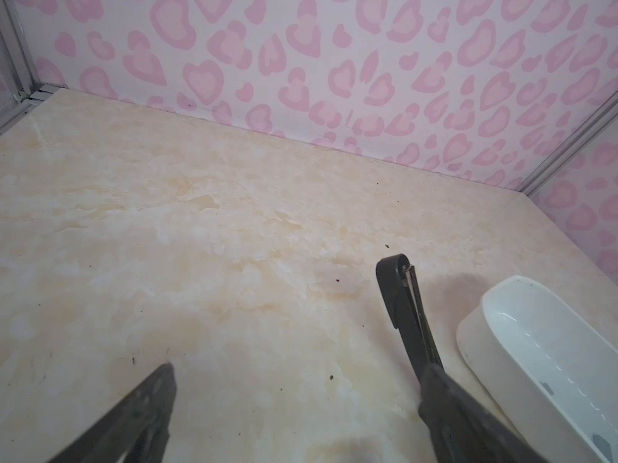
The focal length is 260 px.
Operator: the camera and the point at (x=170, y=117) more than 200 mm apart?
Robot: Yes
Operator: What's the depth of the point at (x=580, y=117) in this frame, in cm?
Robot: Around 67.0 cm
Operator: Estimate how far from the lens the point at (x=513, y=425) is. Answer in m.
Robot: Around 0.293 m
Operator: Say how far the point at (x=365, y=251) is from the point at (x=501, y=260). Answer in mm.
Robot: Around 294 mm
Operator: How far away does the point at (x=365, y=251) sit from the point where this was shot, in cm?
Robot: Around 40.0 cm
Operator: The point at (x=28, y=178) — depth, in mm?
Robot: Around 293 mm
